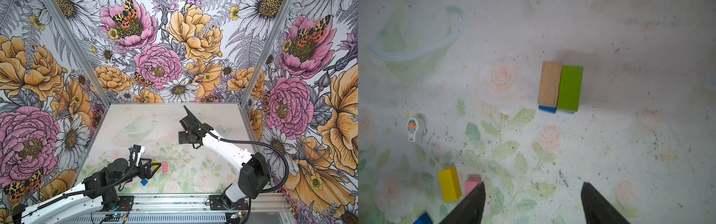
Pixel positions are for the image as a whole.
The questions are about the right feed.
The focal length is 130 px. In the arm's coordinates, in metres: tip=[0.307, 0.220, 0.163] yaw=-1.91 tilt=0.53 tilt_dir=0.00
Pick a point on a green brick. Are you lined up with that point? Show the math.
Green brick: at (570, 87)
Where the gripper would land: (547, 148)
Offset right in the picture ~ 0.038 m
Offset up in the picture ~ 0.093 m
Picture right, in the arm's axes = (cos(yaw), sin(yaw)) = (cos(-1.91), sin(-1.91)) = (-0.333, -0.943)
Picture up, in the arm's axes = (-sin(yaw), cos(yaw)) = (0.943, -0.333)
Move = offset right * picture right + offset up * picture up = 0.038 * (-0.333, -0.943) + 0.093 * (0.943, -0.333) = (0.075, -0.067) m
Goal = tip + move = (0.307, 0.220) + (0.075, -0.067) = (0.382, 0.153) m
Distance to move = sqrt(0.075**2 + (-0.067)**2) = 0.101 m
Lined up (within 0.02 m)? 0.101 >= 0.02, so no
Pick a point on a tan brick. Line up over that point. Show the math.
Tan brick: at (549, 83)
Where the gripper would land: (547, 148)
Offset right in the picture ~ 0.009 m
Offset up in the picture ~ 0.101 m
Picture right, in the arm's axes = (cos(yaw), sin(yaw)) = (cos(-1.91), sin(-1.91)) = (-0.333, -0.943)
Picture up, in the arm's axes = (-sin(yaw), cos(yaw)) = (0.943, -0.333)
Move = offset right * picture right + offset up * picture up = 0.009 * (-0.333, -0.943) + 0.101 * (0.943, -0.333) = (0.092, -0.042) m
Goal = tip + move = (0.307, 0.220) + (0.092, -0.042) = (0.399, 0.178) m
Distance to move = sqrt(0.092**2 + (-0.042)**2) = 0.101 m
Already lined up (within 0.02 m)? 0.101 >= 0.02, so no
